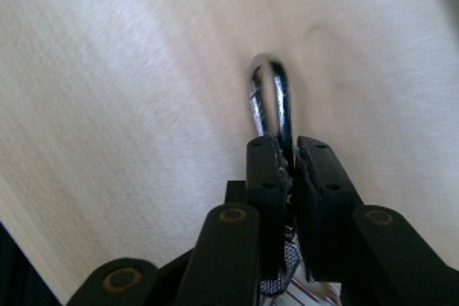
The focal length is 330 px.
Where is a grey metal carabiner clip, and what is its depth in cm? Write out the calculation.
Pixel: (266, 66)
Edge pixels: (253, 113), (290, 111)
Span in the image = √((290 - 253)² + (113 - 111)²) = 37 px
True span ≈ 1.3 cm
Depth = focal length × true span / span in the image = 330 × 1.3 / 37 = 11.6 cm
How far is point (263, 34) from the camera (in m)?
0.110
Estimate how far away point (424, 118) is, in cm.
11.3
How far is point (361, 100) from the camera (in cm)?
11.3
